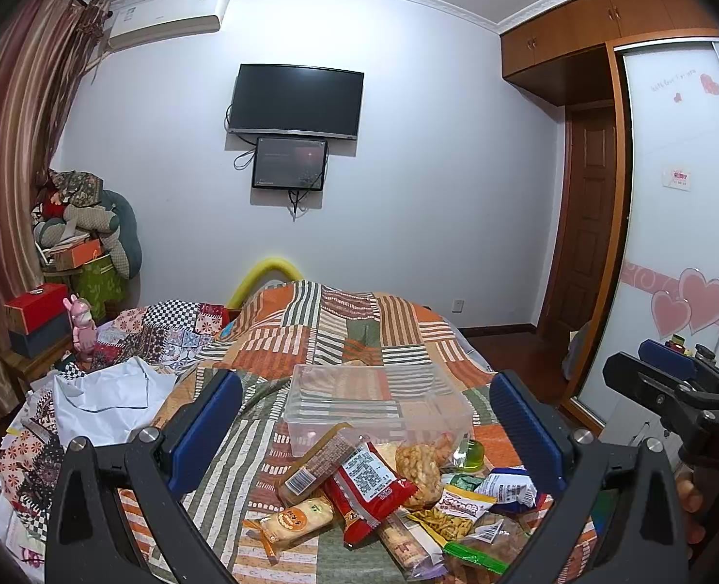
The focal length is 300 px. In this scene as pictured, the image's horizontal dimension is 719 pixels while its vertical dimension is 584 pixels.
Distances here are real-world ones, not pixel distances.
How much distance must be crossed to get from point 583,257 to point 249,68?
2.570 meters

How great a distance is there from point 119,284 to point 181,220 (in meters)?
0.540

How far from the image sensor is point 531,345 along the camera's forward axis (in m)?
2.118

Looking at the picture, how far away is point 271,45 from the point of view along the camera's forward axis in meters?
1.267

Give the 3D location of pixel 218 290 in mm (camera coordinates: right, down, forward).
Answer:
(-856, -5, 1665)

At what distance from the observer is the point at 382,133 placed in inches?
63.09

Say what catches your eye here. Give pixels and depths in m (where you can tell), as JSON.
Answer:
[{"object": "clear plastic bin", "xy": [380, 405]}, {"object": "brown wrapped biscuit bar", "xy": [317, 463], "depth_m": 0.290}, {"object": "dark wall television", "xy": [295, 100], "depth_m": 1.372}, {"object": "red foil packet", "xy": [366, 483], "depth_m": 0.258}]

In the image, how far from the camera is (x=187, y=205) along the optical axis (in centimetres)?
147.1

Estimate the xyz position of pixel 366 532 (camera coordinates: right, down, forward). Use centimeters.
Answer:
(0.4, 23.1, 21.6)

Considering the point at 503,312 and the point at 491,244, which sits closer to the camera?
the point at 491,244

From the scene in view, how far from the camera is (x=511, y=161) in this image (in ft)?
6.040

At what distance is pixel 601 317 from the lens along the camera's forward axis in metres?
1.079

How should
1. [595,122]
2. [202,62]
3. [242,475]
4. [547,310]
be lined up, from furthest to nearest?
[547,310] → [595,122] → [202,62] → [242,475]

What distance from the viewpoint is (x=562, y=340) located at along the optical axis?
1948 millimetres

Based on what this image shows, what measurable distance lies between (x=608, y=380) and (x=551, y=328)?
8.097 ft

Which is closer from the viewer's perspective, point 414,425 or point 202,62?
point 414,425

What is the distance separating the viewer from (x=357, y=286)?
1.875 m

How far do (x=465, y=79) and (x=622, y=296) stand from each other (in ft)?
5.534
